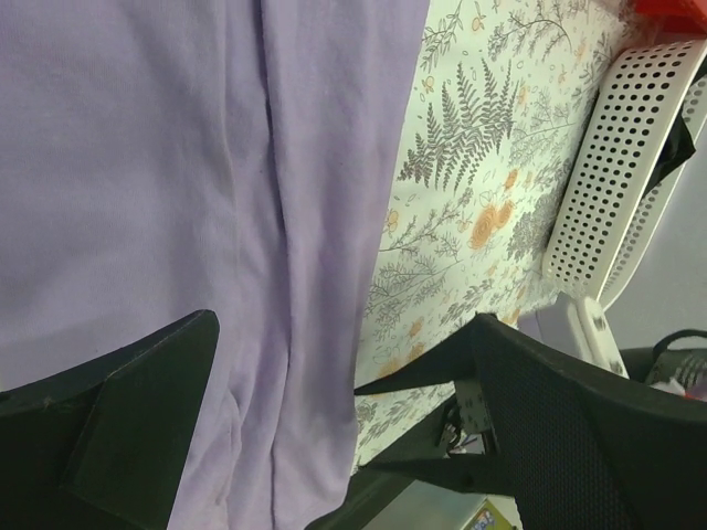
> Tell me how far into the scene the point at (467, 512) sits, measured from the camera. Reply in plain English.
Estimated at 36.6 in.
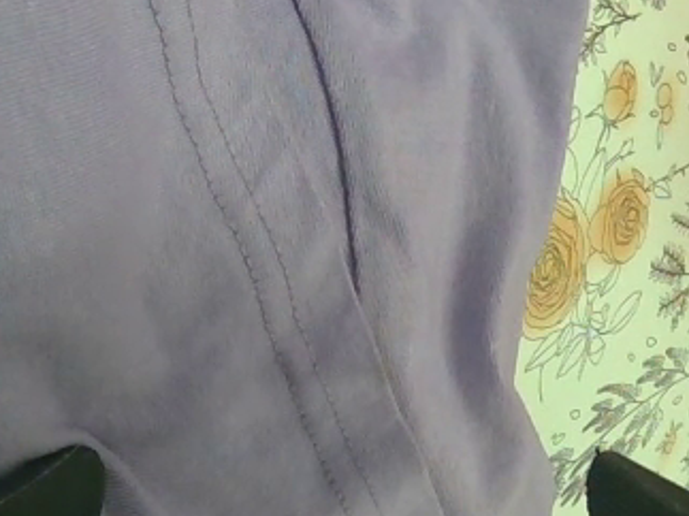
> Tell me how far into the scene the point at (263, 478) sits, measured from the camera. Reply in plain English.
Estimated at 6.6 in.
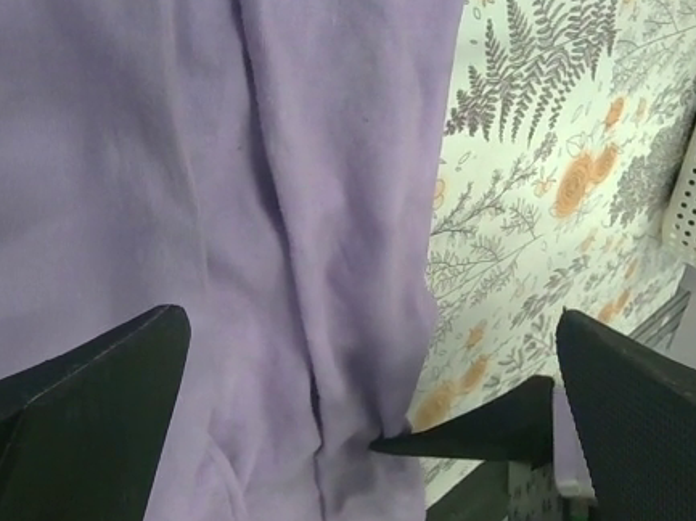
> Tell me how far into the scene the point at (431, 237) sits, measured from the camera. Reply in plain English.
Estimated at 12.3 in.
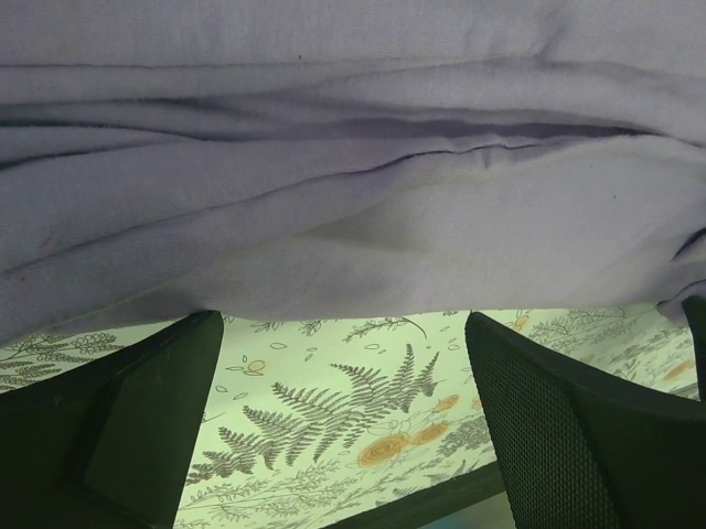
> Tell me how far into the scene the point at (319, 251) sits, measured from the camera. Reply in plain English.
Estimated at 5.9 in.
